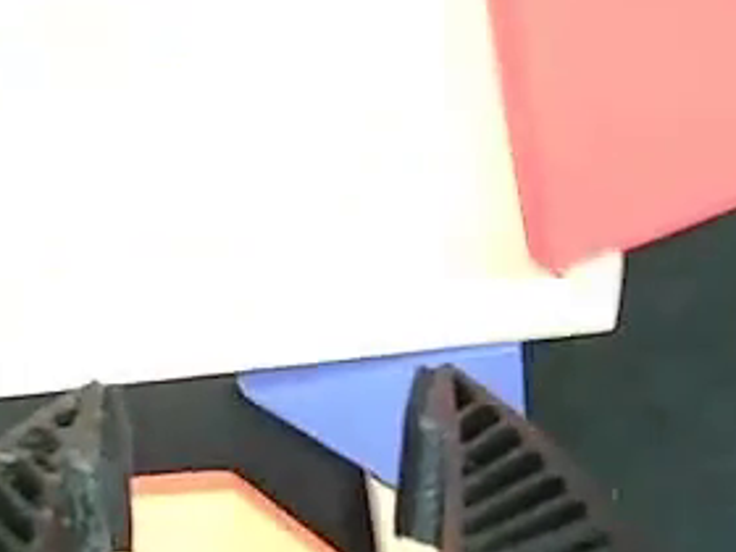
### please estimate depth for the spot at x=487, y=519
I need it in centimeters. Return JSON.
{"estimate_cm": 10.6}

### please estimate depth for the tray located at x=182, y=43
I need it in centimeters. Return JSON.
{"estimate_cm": 18.2}

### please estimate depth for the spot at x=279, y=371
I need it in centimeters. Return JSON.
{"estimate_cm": 20.8}

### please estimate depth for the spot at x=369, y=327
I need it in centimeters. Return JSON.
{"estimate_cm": 20.8}

